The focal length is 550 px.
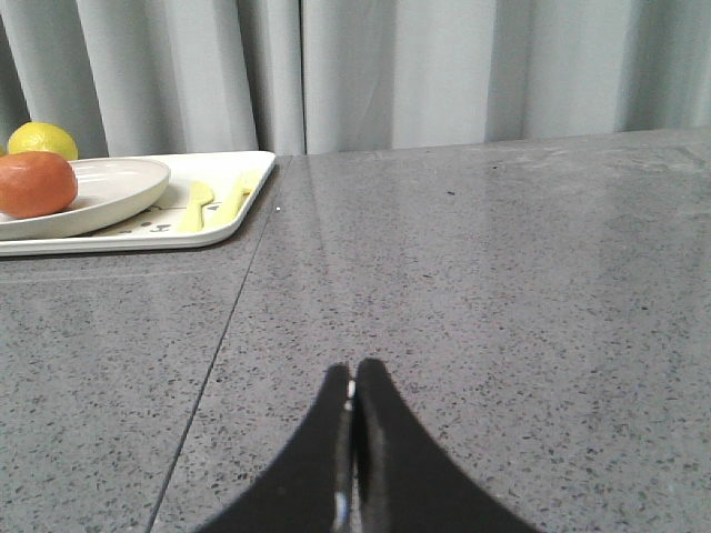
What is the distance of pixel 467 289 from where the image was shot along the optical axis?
34.9cm

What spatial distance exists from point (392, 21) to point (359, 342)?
1.592 ft

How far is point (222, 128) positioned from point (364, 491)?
654mm

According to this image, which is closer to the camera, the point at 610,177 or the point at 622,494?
the point at 622,494

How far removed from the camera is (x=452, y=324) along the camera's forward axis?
1.022ft

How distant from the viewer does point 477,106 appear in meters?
0.684

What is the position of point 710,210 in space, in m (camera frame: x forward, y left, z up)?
(0.445, -0.289, 0.035)

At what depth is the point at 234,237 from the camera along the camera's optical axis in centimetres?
45.6

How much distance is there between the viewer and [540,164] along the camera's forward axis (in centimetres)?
59.6

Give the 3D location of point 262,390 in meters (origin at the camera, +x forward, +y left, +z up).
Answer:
(0.267, 0.044, -0.066)

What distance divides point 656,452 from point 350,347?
0.482 feet

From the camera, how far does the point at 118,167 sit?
2.001ft

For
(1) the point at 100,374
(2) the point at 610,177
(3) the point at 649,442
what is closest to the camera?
(3) the point at 649,442

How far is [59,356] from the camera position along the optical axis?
0.304 meters

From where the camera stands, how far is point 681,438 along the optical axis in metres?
0.222

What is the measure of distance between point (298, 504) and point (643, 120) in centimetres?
79.0

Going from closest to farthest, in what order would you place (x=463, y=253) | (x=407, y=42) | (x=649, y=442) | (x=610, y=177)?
(x=649, y=442) → (x=463, y=253) → (x=610, y=177) → (x=407, y=42)

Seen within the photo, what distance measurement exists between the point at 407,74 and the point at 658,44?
31.5cm

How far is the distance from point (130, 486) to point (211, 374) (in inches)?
2.83

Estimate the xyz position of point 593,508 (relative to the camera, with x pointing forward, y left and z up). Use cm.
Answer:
(19.5, -8.5, -9.0)

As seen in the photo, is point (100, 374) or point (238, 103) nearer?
point (100, 374)

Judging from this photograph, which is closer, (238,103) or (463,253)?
(463,253)

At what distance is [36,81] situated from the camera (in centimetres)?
68.4
